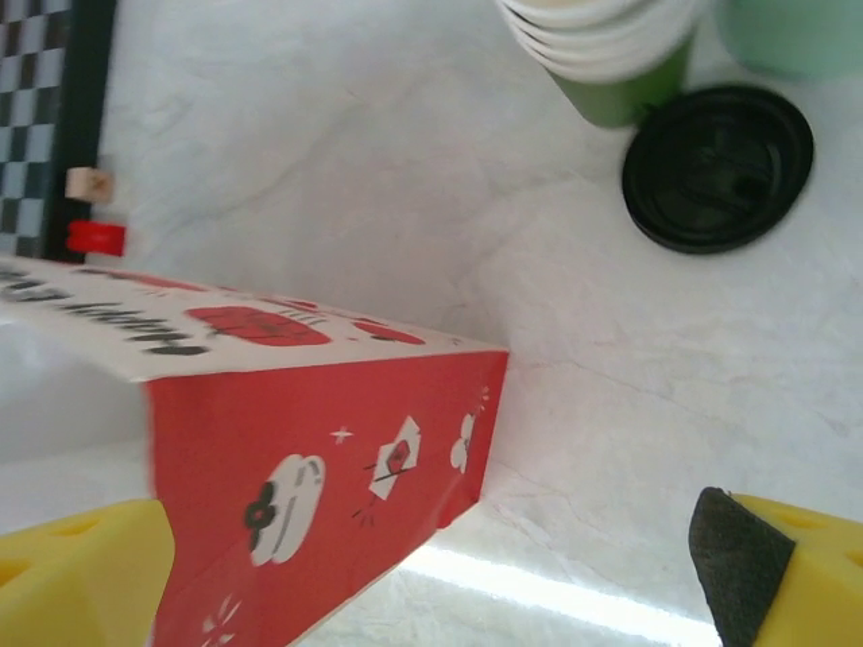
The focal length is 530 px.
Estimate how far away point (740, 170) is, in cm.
28.3
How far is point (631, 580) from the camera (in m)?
0.318
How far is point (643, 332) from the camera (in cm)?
32.2
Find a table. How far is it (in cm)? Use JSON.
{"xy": [337, 162], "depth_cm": 43.1}
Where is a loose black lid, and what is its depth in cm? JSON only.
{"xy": [716, 165], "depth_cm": 29.0}
